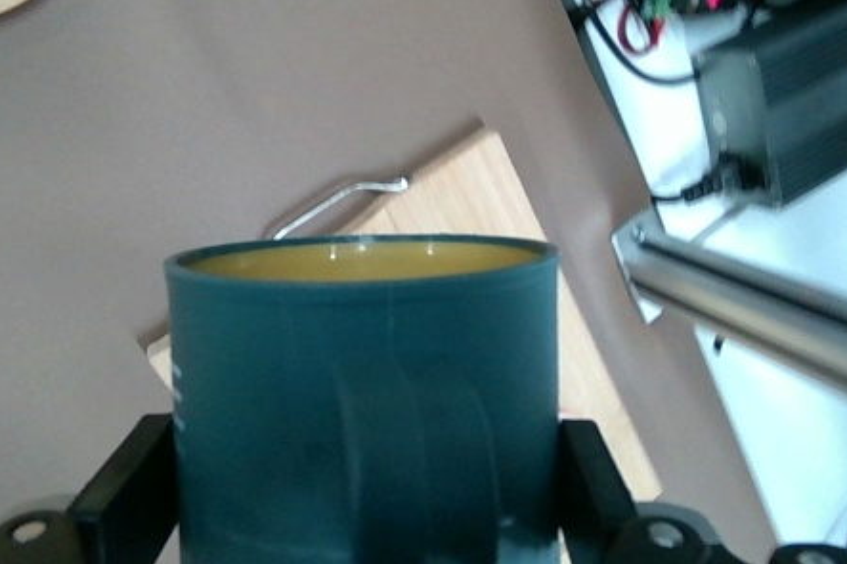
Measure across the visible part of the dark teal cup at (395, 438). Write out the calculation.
Physical span ≈ 6.5 cm
Edges: (176, 443), (554, 436)
Span in pixels = √((554 - 176)² + (443 - 436)²) = 378 px
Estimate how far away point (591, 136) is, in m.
0.50
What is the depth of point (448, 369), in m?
0.11
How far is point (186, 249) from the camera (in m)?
0.41
